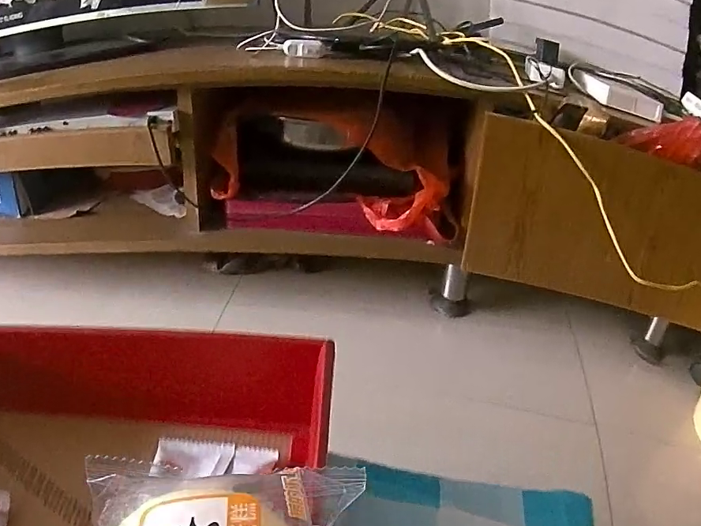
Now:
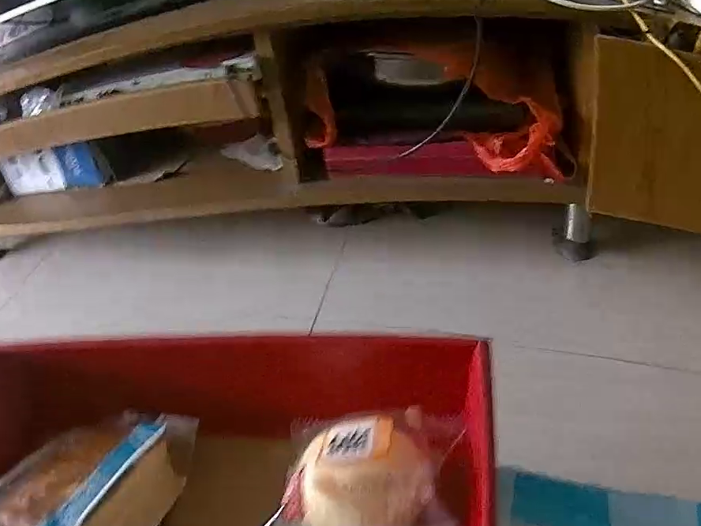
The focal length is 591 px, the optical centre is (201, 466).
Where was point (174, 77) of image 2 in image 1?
[100, 121]
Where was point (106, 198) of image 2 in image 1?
[21, 229]
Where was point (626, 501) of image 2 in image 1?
[457, 486]
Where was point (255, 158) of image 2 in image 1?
[162, 205]
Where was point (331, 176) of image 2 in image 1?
[229, 226]
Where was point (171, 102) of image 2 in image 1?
[95, 144]
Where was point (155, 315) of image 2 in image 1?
hidden
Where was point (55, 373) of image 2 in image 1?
out of view
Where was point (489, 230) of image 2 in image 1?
[371, 286]
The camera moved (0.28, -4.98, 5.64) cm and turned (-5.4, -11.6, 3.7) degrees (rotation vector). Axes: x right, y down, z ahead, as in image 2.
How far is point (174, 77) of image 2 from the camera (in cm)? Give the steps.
Same point in image 1: (100, 121)
Lens distortion: too large to triangulate
Depth ≈ 64.2 cm
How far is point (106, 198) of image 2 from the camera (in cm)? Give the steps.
Same point in image 1: (21, 229)
Lens distortion: too large to triangulate
Depth ≈ 89.6 cm
